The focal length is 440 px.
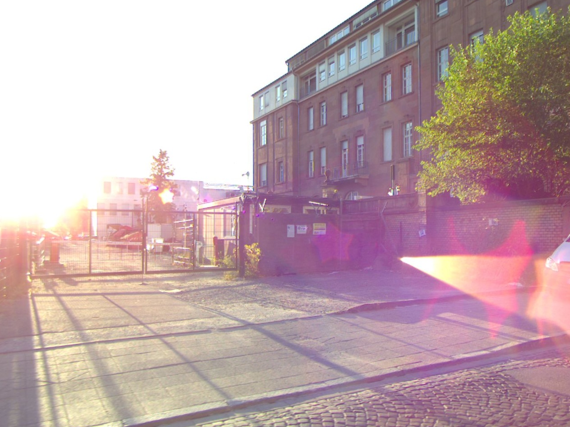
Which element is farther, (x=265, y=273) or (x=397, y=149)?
(x=397, y=149)

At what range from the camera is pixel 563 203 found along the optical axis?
1204 centimetres

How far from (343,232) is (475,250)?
17.6 ft

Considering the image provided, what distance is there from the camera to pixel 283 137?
1848 inches

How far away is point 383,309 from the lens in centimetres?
840

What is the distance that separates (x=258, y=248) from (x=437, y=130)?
7116 mm

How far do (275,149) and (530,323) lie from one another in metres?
42.2

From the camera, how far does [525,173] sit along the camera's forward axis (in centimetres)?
1431

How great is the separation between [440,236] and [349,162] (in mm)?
23061

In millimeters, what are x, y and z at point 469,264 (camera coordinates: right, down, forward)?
(5526, 1478, 13356)

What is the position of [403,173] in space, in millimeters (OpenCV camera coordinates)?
(7872, -2566, 29734)

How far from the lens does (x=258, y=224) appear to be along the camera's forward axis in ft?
49.7

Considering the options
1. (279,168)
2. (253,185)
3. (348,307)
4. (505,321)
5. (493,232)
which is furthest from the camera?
(253,185)

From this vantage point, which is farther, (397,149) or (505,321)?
(397,149)

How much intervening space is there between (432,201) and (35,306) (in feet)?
42.2

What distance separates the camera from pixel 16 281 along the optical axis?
10935 mm

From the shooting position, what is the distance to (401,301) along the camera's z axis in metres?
9.77

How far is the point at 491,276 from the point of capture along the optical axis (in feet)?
40.4

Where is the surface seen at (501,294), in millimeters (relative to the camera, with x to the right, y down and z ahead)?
(5027, 1803, 10302)

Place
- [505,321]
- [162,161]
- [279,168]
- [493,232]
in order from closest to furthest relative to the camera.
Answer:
[505,321] → [493,232] → [279,168] → [162,161]

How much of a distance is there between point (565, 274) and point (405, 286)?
4.03 meters

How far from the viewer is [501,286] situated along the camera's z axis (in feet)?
38.2

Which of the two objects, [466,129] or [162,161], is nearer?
[466,129]
